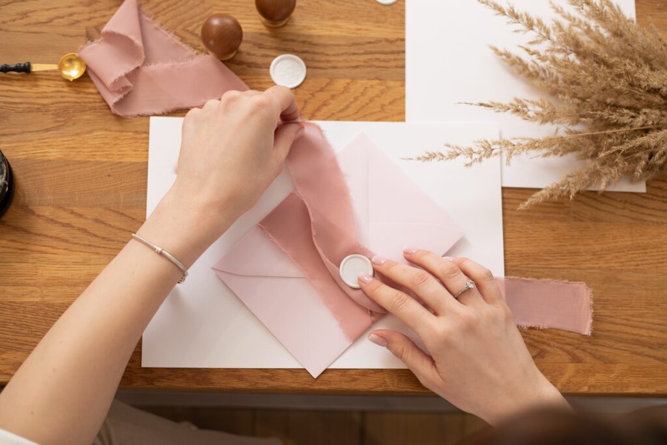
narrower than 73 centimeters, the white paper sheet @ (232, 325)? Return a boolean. true
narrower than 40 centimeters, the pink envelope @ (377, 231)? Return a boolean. true
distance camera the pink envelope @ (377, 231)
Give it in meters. about 0.58 meters
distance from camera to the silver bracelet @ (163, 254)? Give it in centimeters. about 51 centimeters
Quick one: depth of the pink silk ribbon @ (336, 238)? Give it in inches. about 23 inches
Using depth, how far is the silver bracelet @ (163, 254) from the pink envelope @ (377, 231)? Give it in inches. about 7 inches
